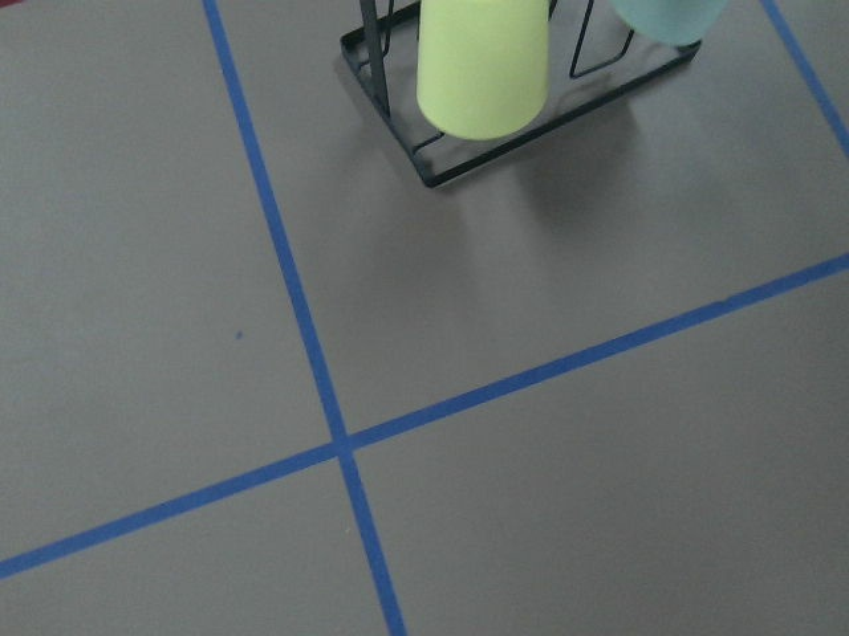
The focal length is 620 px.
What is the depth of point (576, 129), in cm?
47.3
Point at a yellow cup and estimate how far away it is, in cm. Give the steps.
Pixel: (482, 47)
Edge pixels: (418, 70), (547, 70)
Apparent size = 547 − 418 = 129 px
True size ≈ 6.6 cm
Depth = focal length × true size / apparent size = 620 × 6.6 / 129 = 31.7 cm
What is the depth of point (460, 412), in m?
0.415
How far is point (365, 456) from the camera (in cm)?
40.6
